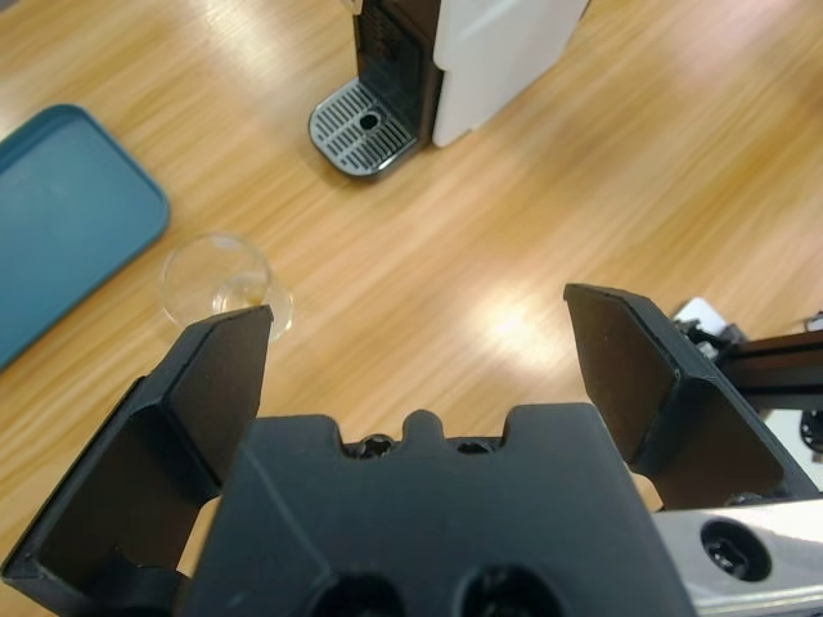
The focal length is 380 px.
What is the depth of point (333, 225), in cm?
35.0
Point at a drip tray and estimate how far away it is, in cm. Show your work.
Pixel: (352, 127)
Edge pixels: (325, 100), (390, 165)
Size in the image = sqrt((390 - 325)^2 + (165 - 100)^2) = 92 px
True size: about 8.1 cm
Depth = focal length * true size / size in the image = 380 * 8.1 / 92 = 33.5 cm
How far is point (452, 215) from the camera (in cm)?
36.1
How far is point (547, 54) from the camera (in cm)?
35.9
